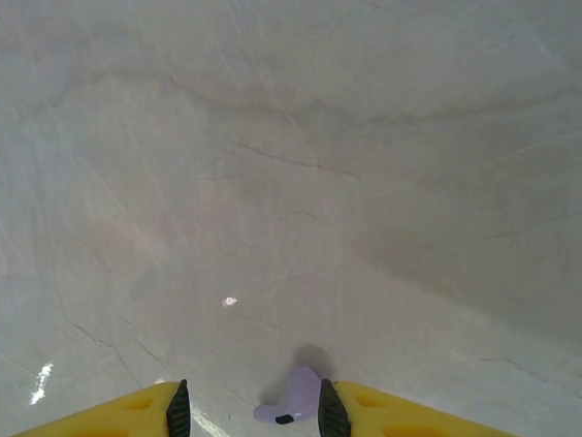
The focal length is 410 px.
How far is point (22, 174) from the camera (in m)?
0.197
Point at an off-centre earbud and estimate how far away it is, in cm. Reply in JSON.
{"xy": [294, 399], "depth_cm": 13.4}
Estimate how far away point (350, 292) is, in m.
0.126
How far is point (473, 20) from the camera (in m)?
0.098
